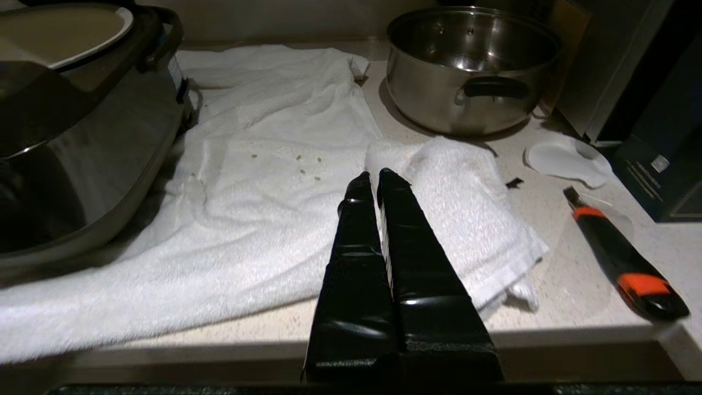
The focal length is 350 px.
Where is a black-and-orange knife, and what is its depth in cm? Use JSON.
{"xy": [626, 258], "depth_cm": 35.3}
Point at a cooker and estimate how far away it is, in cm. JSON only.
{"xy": [71, 148], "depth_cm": 28.7}
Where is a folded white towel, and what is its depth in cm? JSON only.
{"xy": [460, 186], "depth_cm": 34.3}
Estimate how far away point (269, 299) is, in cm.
32.9
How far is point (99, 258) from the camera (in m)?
0.37
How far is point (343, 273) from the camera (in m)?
0.09
